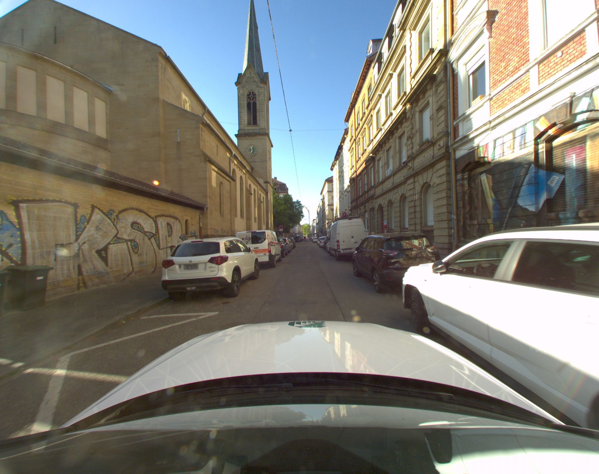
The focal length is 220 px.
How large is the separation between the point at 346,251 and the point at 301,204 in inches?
1716

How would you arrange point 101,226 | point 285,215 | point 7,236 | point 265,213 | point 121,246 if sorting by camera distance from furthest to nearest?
point 285,215, point 265,213, point 121,246, point 101,226, point 7,236

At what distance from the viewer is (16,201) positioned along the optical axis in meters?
5.03

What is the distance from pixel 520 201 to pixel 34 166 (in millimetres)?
12493

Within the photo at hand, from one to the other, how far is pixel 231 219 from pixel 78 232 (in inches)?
482

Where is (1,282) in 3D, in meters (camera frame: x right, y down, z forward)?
(-5.94, 0.91, 4.40)

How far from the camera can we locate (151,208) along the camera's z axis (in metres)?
9.49

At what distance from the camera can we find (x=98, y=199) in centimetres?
705

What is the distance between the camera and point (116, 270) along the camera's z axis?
7639 millimetres

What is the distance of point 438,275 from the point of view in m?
2.94

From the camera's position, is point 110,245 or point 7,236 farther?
point 110,245

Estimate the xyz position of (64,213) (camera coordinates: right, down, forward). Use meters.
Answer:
(-6.44, -0.57, 6.04)

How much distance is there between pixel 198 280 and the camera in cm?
531

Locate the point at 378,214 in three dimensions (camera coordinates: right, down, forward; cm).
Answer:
(618, -172, 1846)

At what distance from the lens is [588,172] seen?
16.1 feet

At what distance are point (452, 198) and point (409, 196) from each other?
3.49m

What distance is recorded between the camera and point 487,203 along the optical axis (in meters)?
7.56

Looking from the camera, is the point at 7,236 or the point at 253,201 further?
the point at 253,201

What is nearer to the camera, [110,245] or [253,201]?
[110,245]

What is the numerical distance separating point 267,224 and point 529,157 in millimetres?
33406

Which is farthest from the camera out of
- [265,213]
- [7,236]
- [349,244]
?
[265,213]

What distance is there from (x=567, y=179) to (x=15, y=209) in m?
12.7

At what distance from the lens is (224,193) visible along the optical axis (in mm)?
17238
